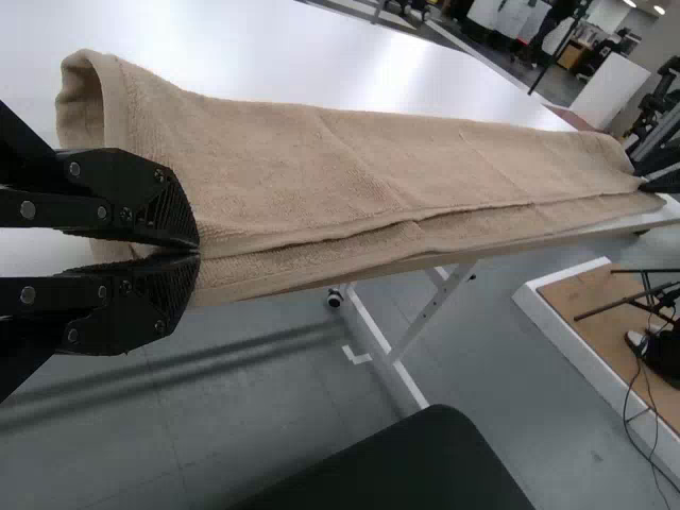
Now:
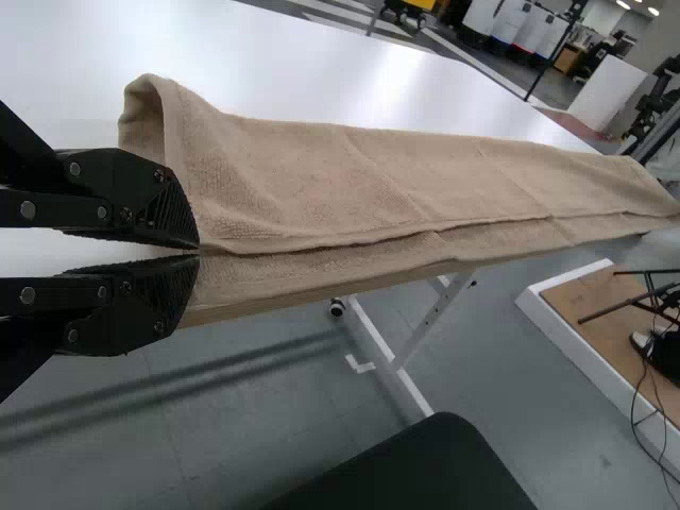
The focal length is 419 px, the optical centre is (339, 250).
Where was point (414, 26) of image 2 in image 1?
[418, 17]
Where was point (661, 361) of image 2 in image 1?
[657, 361]
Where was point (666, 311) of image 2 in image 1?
[662, 311]
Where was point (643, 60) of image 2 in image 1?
[647, 58]
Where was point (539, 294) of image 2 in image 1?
[536, 290]
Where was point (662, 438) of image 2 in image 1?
[653, 435]
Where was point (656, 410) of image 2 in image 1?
[648, 408]
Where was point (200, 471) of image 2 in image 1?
[195, 457]
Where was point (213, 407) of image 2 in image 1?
[209, 394]
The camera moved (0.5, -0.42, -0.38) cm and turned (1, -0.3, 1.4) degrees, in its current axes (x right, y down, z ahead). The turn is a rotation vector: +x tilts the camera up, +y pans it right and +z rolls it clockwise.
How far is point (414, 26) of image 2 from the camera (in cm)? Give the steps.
Same point in image 1: (418, 17)
Lens distortion: small
Without the rotation = (418, 17) rotated by (-1, 0.3, -1.4) degrees = (414, 24)
Shift in y = 24 − 26 = -2 px, too small to triangulate
Depth ≈ 709.6 cm
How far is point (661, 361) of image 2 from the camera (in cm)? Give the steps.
Same point in image 1: (657, 361)
Lens distortion: small
Without the rotation = (657, 361) rotated by (-1, 0.3, -1.4) degrees = (665, 361)
Shift in x = 665 − 661 = 4 px, too small to triangulate
Depth ≈ 160.8 cm
